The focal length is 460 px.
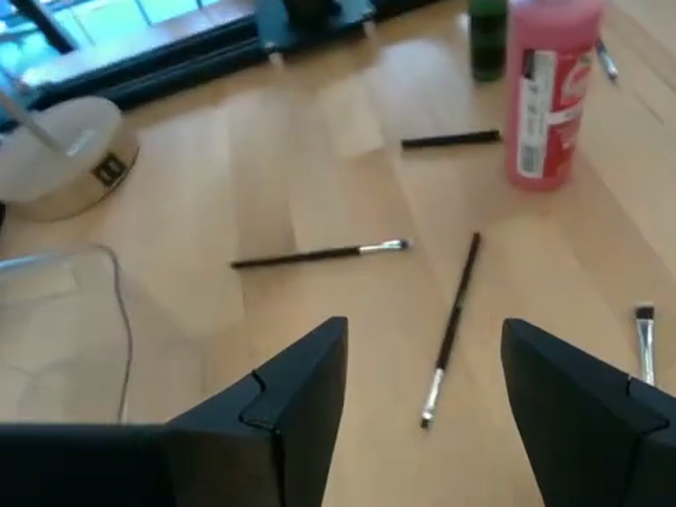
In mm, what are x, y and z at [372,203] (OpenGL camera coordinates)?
(28, 40, -368)

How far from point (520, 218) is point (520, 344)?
0.255 metres

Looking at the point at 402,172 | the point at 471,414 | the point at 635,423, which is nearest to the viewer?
the point at 635,423

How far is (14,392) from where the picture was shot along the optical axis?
1.189ft

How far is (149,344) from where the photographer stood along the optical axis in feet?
1.155

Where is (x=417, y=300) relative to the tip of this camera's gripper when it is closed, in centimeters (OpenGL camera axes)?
(3.4, -1.2, -20.2)

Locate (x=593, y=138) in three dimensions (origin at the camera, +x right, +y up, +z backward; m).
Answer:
(0.202, 0.091, -0.342)

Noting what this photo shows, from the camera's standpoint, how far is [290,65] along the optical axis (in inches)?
19.83

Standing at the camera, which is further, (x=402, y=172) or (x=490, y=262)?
(x=402, y=172)

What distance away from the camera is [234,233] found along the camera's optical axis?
39.1 centimetres

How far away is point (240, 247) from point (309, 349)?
30.5 cm

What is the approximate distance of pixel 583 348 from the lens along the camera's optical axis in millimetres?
261

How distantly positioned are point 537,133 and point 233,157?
0.914ft

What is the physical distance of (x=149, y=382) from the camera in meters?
0.334

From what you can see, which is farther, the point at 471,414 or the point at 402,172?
the point at 402,172

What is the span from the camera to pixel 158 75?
1.749 ft

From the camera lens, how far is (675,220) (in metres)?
0.287

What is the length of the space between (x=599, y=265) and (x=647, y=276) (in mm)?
29

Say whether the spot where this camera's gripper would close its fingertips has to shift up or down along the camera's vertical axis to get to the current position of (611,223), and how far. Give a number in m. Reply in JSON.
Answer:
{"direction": "up", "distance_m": 0.041}

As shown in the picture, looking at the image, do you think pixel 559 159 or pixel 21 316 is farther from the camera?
pixel 21 316

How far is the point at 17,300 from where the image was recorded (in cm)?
41.6

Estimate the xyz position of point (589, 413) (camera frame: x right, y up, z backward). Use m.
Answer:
(0.038, -0.024, -0.065)

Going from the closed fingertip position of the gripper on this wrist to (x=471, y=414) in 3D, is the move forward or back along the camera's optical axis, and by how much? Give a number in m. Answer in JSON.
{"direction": "forward", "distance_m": 0.152}

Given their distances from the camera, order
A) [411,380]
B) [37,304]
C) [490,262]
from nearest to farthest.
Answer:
[411,380], [490,262], [37,304]

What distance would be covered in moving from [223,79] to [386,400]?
406mm

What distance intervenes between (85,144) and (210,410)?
47.3cm

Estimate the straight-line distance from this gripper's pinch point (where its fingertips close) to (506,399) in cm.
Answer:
18.2
